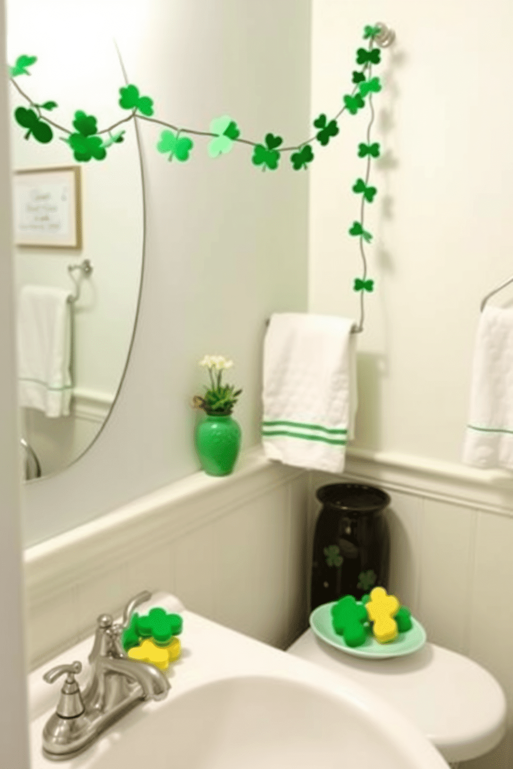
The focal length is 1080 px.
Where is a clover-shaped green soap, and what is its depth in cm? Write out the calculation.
Pixel: (350, 620)
Endpoints: (344, 596), (356, 645)
Apparent size = sqrt((356 - 344)^2 + (645 - 596)^2) = 50 px
Real size: about 10.5 cm
Depth = focal length * real size / apparent size = 1080 * 10.5 / 50 = 226.8 cm
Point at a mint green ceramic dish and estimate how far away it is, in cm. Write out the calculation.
Pixel: (372, 644)
Endpoints: (310, 625), (421, 647)
Apparent size = sqrt((421 - 310)^2 + (647 - 625)^2) = 113 px
Real size: about 23.3 cm
Depth = focal length * real size / apparent size = 1080 * 23.3 / 113 = 222.7 cm
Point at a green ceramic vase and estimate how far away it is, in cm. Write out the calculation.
Pixel: (217, 443)
Endpoints: (217, 414), (217, 474)
Apparent size = 474 - 414 = 60 px
Real size: about 12.2 cm
Depth = focal length * real size / apparent size = 1080 * 12.2 / 60 = 219.6 cm
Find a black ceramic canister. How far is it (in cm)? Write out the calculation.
Pixel: (349, 543)
Endpoints: (337, 600), (358, 485)
Apparent size = sqrt((358 - 337)^2 + (600 - 485)^2) = 117 px
Real size: about 25.7 cm
Depth = focal length * real size / apparent size = 1080 * 25.7 / 117 = 237.2 cm
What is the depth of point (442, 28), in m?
2.232
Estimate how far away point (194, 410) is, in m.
2.188
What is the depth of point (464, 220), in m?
2.260
